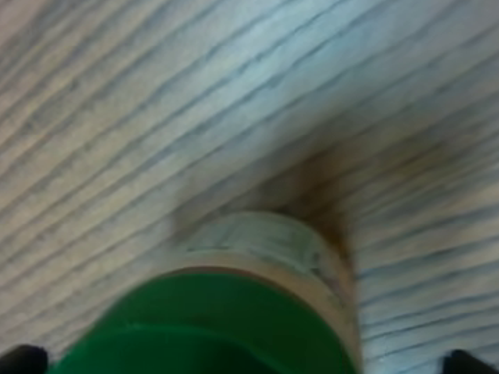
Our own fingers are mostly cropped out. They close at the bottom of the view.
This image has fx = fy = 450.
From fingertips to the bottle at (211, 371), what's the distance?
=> 2.7cm
